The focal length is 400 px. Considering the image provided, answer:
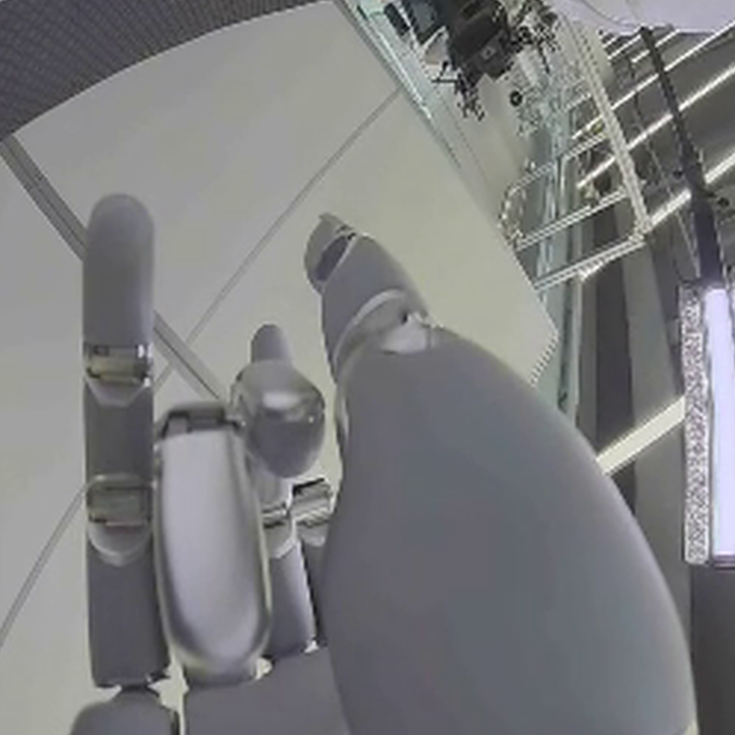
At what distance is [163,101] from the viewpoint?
3.685 ft

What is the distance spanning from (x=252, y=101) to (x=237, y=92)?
0.06 m

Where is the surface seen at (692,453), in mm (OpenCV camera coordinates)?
(485, 95, 472)

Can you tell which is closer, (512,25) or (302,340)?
(302,340)

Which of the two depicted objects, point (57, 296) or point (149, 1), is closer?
point (149, 1)

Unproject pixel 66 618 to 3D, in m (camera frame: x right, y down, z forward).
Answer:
(-0.896, 0.567, 0.890)

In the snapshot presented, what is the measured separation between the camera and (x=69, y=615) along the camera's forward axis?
897mm

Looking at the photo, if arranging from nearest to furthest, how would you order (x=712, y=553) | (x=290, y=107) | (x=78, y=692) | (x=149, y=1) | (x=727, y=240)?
(x=149, y=1) → (x=712, y=553) → (x=78, y=692) → (x=290, y=107) → (x=727, y=240)

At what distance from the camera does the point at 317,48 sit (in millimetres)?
1273

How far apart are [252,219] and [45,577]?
1077 millimetres

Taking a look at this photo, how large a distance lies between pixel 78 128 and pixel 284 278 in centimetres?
82.1

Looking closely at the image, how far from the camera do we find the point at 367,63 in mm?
1328

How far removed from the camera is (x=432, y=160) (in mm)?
1395

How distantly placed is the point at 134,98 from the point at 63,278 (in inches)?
20.44

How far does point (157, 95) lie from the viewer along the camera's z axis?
1.12 m

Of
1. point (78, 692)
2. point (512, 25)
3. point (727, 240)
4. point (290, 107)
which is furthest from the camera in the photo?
point (727, 240)

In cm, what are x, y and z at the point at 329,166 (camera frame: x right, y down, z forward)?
(-13.3, -54.8, 130.7)

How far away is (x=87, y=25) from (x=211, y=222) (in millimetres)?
992

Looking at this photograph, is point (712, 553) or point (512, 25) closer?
point (712, 553)

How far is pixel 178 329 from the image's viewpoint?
1.17 m

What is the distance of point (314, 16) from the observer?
4.147 ft

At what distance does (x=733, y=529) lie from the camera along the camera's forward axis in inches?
15.15

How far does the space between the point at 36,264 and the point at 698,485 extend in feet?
5.15
